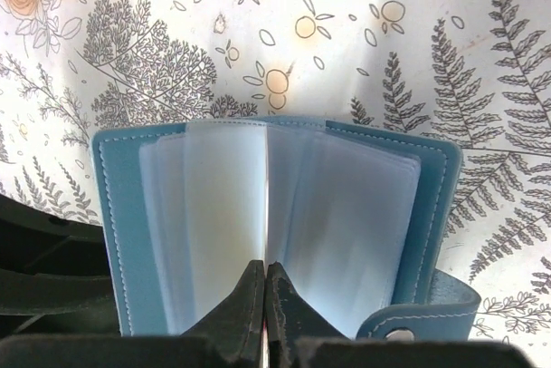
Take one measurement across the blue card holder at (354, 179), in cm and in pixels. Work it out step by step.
Real size ≈ 11.0 cm
Edge pixels: (103, 224), (442, 229)
Apparent size = √((442 − 103)² + (229 − 224)²) = 339 px
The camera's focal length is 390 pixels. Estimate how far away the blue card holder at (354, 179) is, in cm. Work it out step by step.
Distance = focal length × real size / apparent size = 390 × 11.0 / 339 = 12.7 cm
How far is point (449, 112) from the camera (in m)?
0.138
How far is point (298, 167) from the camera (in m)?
0.149
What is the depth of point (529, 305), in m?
0.146
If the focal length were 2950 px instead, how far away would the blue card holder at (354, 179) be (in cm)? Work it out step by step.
Distance = focal length × real size / apparent size = 2950 × 11.0 / 339 = 95.7 cm
